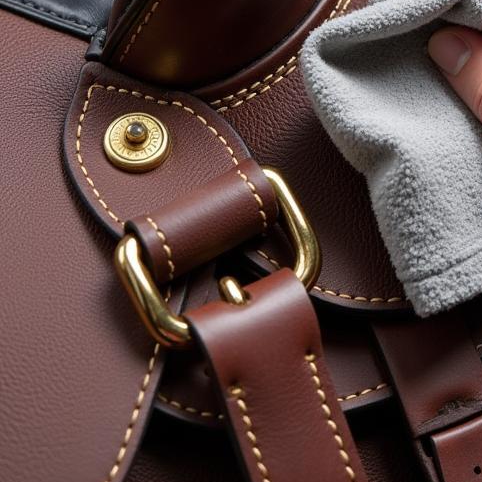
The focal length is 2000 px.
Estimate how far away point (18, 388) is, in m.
0.630
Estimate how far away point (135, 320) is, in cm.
65.0
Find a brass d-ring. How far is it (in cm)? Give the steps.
Pixel: (157, 302)
Opposite edges: (132, 302), (310, 226)
Size in the image = √((310 − 132)² + (302 − 226)²) = 194 px
Real size ≈ 6.2 cm
Depth = focal length × real size ÷ size in the image = 2000 × 6.2 ÷ 194 = 63.9 cm
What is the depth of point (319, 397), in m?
0.640
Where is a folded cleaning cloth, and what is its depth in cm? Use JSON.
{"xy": [434, 138], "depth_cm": 67.4}
